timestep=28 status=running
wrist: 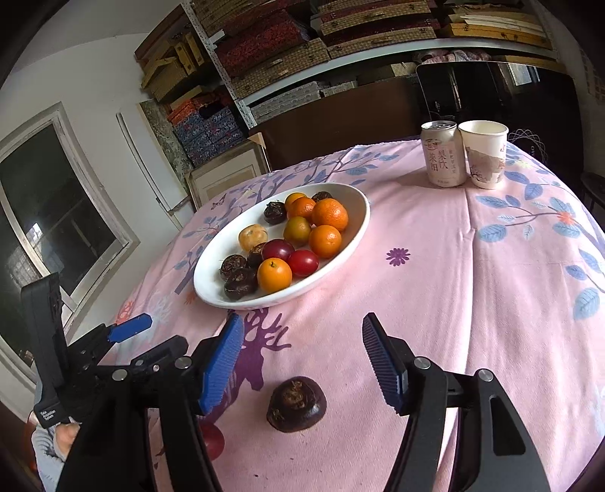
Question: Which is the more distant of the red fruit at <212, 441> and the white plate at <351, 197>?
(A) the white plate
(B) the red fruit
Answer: A

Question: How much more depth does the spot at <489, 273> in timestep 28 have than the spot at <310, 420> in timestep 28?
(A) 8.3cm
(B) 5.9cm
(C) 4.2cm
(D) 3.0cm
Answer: D

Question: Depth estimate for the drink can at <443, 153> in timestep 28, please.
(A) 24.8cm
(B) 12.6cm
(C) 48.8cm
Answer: A

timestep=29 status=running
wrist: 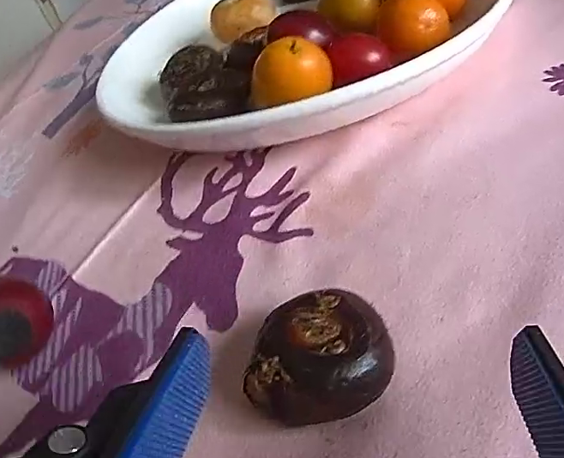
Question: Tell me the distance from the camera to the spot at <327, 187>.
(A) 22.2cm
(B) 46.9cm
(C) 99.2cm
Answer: A

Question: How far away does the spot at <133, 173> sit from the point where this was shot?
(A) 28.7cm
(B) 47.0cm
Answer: A

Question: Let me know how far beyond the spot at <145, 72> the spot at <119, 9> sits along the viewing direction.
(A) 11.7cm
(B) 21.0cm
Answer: B

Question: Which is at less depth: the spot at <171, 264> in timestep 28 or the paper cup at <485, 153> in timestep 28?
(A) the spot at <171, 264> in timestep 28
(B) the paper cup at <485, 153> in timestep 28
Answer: B

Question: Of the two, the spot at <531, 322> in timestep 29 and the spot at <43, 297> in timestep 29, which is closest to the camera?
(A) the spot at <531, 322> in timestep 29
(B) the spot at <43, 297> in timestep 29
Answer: A

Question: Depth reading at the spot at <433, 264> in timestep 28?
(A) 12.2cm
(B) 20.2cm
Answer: B

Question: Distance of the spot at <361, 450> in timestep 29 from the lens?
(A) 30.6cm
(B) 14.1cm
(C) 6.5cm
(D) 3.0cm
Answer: B

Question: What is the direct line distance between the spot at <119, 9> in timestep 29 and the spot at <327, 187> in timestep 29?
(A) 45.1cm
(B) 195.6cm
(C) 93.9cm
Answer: A

